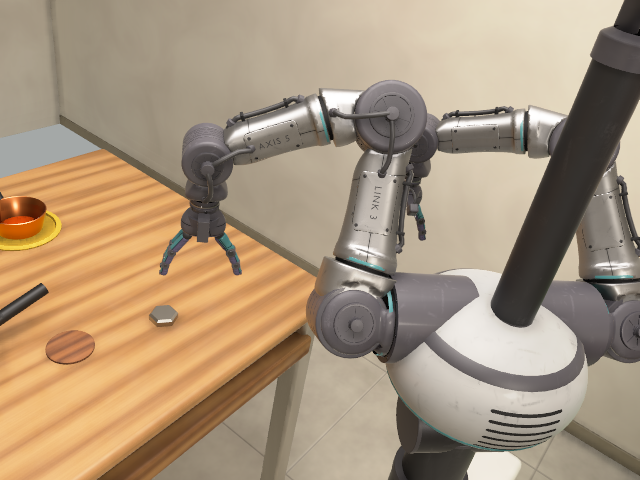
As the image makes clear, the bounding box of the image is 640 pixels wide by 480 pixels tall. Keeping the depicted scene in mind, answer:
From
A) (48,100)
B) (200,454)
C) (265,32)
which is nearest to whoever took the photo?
(200,454)

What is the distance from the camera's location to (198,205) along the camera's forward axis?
28.71 inches

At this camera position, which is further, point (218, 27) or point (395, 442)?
point (218, 27)

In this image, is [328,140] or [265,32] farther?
[265,32]

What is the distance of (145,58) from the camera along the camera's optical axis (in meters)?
2.811

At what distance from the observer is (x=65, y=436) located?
83.9cm

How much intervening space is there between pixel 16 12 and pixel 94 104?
0.571 m

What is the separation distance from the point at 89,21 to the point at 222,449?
2269 mm

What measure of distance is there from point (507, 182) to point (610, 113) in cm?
144.6

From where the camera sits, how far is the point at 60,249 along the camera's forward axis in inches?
46.62

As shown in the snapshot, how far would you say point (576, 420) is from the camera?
82.38 inches

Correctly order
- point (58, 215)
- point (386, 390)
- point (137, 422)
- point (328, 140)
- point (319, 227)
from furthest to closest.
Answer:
point (319, 227) > point (386, 390) > point (58, 215) > point (137, 422) > point (328, 140)

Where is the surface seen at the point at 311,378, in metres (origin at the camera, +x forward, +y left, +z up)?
(2.144, 0.031, -0.507)

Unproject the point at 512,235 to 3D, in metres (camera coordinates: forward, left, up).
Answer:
(1.982, -0.652, 0.015)

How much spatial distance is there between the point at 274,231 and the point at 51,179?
1379 millimetres

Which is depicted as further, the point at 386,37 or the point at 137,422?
the point at 386,37

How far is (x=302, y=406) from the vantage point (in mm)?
2031

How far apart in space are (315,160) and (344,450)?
1.125 meters

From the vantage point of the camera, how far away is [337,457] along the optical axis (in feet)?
6.176

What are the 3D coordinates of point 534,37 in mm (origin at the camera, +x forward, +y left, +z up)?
(1711, -627, 592)

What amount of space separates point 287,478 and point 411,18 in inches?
59.65

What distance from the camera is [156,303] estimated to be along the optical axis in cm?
109.8

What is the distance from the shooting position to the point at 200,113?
2.715 m
